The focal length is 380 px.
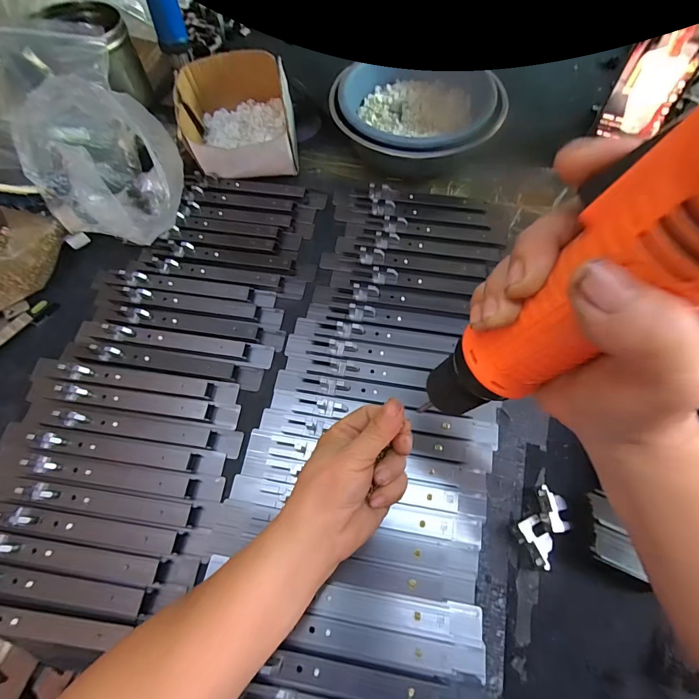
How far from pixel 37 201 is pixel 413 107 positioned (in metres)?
0.503

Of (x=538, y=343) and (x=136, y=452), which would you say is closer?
(x=538, y=343)

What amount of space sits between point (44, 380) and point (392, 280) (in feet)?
1.242

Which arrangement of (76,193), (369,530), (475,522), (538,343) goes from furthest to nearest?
(76,193) → (475,522) → (369,530) → (538,343)

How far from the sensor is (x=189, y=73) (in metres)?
0.492

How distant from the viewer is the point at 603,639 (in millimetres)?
286

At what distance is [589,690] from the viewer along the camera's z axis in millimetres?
274

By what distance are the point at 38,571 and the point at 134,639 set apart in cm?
14.5

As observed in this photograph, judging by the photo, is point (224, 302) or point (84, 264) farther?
point (84, 264)

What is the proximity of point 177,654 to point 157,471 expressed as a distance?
0.158 meters

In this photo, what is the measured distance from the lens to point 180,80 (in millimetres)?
486

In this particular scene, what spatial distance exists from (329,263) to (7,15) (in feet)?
1.842

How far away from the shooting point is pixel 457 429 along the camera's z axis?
351mm

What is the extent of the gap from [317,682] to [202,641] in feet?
0.334

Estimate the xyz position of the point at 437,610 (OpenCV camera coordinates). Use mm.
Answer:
(66, 196, 283)

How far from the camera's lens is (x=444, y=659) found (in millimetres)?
270

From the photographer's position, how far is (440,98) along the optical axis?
543 mm

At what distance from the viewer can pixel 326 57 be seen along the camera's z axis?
2.145ft

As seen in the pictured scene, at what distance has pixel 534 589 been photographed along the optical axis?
301 mm

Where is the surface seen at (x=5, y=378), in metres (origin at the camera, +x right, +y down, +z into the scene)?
(-0.362, 0.031, 0.398)

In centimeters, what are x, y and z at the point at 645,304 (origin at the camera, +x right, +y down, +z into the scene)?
(7.9, -1.2, 10.1)

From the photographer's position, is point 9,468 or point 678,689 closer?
point 678,689

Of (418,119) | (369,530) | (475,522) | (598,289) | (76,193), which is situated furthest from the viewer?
(418,119)
